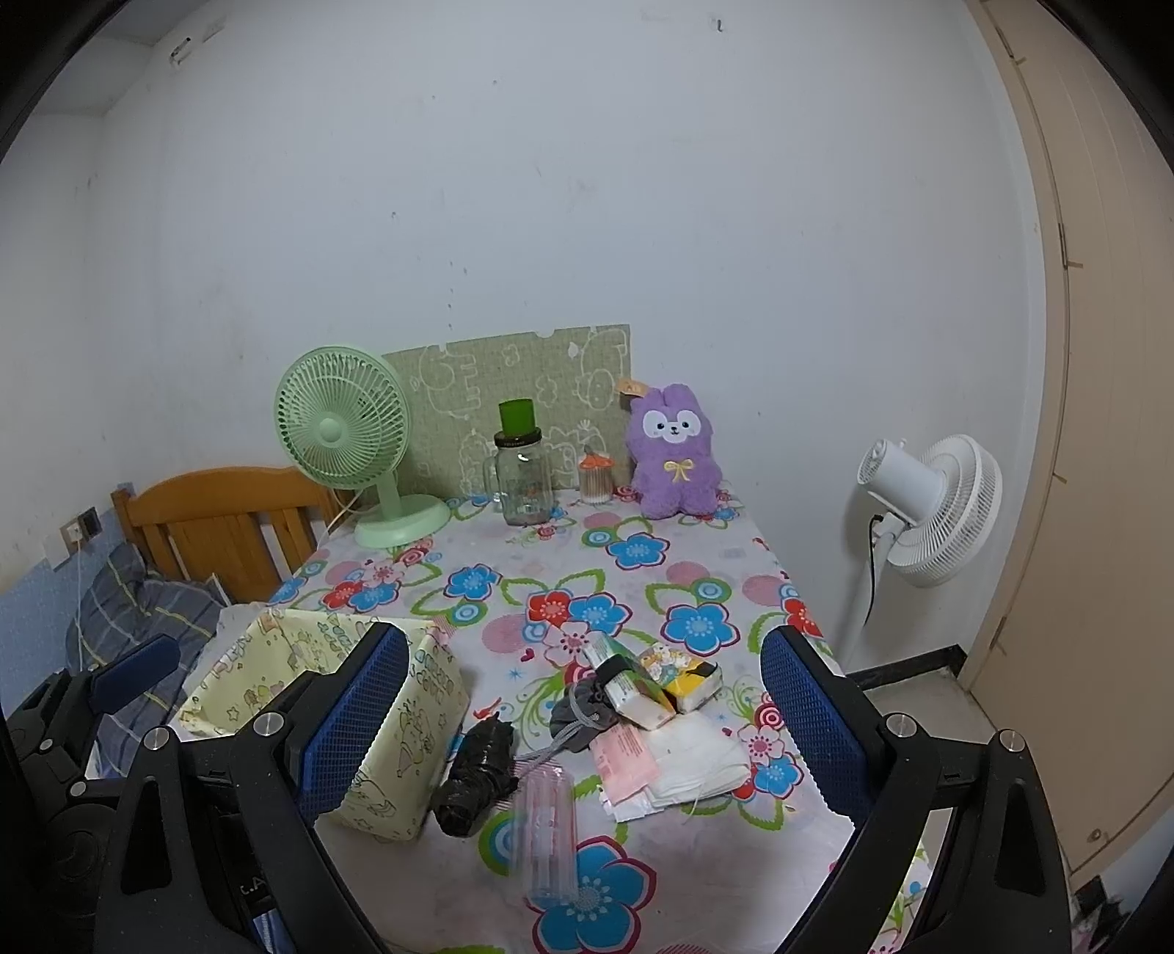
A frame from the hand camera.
Determine the vector, in mm, from the camera's origin to the green desk fan, with components along x right, y down, z forward.
[-328, -132, 536]
What would the coordinates of the purple plush be in the camera's reference frame (x right, y down, z forward), in mm?
[141, -42, 660]
